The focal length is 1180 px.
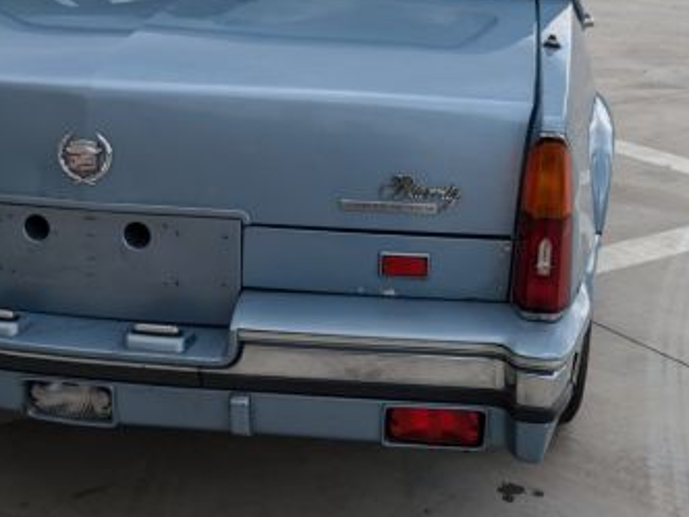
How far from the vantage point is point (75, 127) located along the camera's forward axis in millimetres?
2417

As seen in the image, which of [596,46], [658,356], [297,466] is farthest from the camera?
[596,46]

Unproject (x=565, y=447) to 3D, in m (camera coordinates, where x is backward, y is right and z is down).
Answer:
(-3.48, 0.62, 0.53)

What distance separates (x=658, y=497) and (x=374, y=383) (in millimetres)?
1200

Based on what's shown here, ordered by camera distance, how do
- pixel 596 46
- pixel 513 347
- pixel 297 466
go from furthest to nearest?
1. pixel 596 46
2. pixel 297 466
3. pixel 513 347

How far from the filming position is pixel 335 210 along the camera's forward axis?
243cm

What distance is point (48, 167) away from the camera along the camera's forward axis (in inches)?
96.5

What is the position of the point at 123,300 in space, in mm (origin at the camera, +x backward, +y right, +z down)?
(-2525, -475, 90)

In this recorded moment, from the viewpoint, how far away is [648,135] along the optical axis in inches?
263

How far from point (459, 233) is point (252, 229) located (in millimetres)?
425

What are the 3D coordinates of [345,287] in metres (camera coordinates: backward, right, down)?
(-2.48, 0.00, 0.06)

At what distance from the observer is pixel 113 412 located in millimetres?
2523

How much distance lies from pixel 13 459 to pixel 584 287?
165 centimetres

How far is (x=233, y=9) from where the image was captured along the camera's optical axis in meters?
3.02

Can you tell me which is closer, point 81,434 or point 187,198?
point 187,198

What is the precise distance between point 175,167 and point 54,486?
1174 millimetres

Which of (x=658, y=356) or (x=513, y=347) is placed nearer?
(x=513, y=347)

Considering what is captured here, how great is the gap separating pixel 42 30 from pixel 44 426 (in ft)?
4.14

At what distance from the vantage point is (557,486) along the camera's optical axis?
3.29 metres

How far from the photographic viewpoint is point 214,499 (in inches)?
124

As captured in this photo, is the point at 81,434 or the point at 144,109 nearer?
the point at 144,109

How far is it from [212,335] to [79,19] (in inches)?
36.5

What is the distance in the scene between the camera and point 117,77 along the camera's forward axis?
244 cm
